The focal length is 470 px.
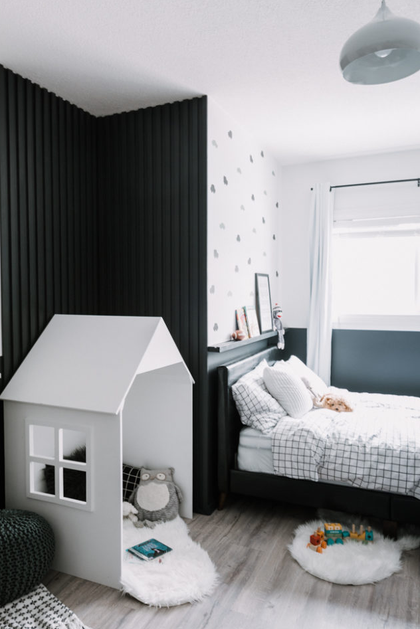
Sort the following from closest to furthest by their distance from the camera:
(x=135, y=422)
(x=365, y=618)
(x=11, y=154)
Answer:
1. (x=365, y=618)
2. (x=11, y=154)
3. (x=135, y=422)

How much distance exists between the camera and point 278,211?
4466 millimetres

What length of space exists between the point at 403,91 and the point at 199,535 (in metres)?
2.92

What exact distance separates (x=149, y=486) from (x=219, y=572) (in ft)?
2.24

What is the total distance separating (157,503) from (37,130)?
2.31 meters

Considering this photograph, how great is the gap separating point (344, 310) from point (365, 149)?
1413 mm

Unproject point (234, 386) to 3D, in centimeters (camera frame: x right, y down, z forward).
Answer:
(16, 47, 303)

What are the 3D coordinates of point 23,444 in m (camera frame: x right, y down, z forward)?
(-0.97, 0.67, 2.41)

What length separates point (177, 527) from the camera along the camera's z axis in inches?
107

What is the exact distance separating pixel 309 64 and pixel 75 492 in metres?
2.64

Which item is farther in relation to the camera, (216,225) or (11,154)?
(216,225)

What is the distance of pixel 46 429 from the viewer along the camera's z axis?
2765 mm

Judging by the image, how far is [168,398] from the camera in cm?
292

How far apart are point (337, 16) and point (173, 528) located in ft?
9.04

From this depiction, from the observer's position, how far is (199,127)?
2939 millimetres

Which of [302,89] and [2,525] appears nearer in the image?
[2,525]

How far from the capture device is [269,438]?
2873mm

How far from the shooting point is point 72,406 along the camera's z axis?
2.24 meters

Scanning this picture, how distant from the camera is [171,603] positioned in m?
2.06

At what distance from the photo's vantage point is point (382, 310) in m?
4.18

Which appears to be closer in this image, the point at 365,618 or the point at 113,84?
the point at 365,618

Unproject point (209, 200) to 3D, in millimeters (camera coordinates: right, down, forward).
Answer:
(-2, -724, 2983)

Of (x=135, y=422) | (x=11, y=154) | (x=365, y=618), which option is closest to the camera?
(x=365, y=618)
